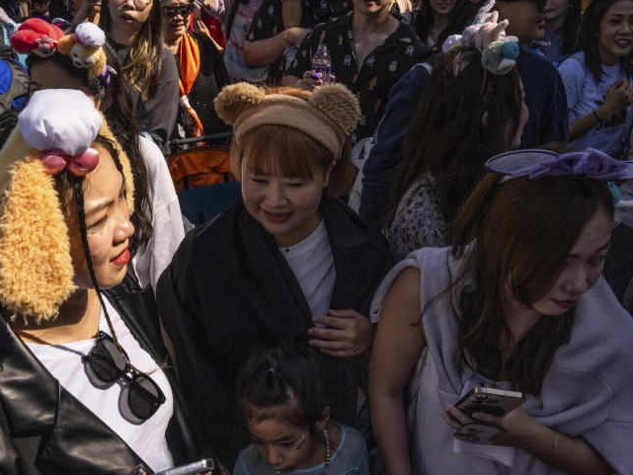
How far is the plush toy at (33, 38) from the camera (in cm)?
243.9
